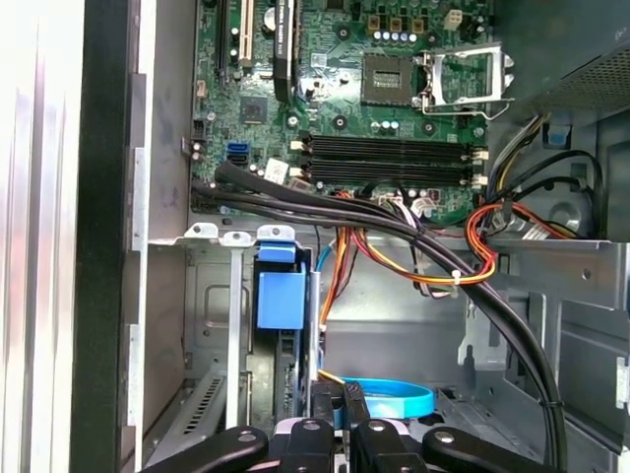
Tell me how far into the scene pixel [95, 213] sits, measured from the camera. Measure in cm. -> About 15.9 centimetres.
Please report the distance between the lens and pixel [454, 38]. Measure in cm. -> About 32.5 centimetres.
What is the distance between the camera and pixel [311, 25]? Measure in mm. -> About 322 millimetres.
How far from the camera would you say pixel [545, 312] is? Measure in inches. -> About 9.6 inches.
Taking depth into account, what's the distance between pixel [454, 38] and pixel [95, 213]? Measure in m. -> About 0.310 metres.
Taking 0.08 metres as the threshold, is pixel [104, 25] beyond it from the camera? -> Yes.
